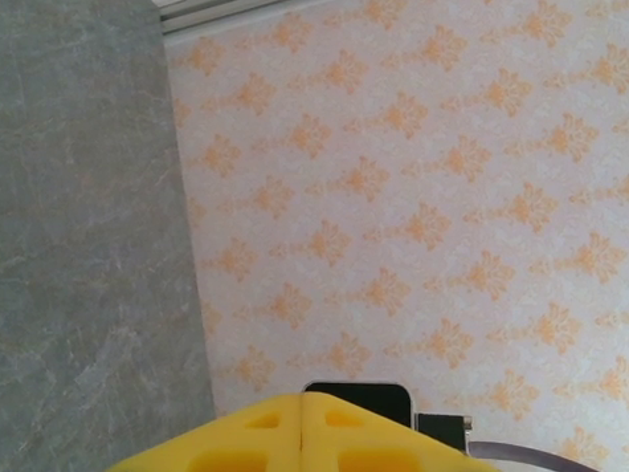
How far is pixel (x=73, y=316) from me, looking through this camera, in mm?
Around 392 mm.

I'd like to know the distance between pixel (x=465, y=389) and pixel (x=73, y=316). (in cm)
roughly 45.1 cm

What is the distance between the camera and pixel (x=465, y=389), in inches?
24.8 in from the camera.

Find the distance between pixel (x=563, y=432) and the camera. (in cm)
Estimated at 60.7 cm.

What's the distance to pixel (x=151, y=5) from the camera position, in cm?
The camera is 63.6 cm from pixel (x=151, y=5).

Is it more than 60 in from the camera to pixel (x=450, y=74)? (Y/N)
N.

